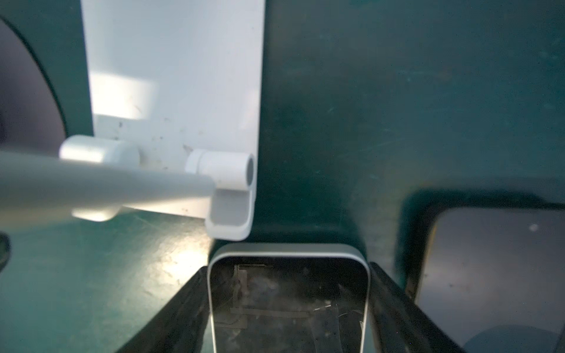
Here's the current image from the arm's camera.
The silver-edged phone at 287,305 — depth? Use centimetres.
8.6cm
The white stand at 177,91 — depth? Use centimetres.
7.5cm
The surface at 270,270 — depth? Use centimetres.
8.3cm
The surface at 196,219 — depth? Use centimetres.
9.3cm
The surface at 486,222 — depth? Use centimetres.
8.6cm
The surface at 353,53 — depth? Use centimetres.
7.9cm
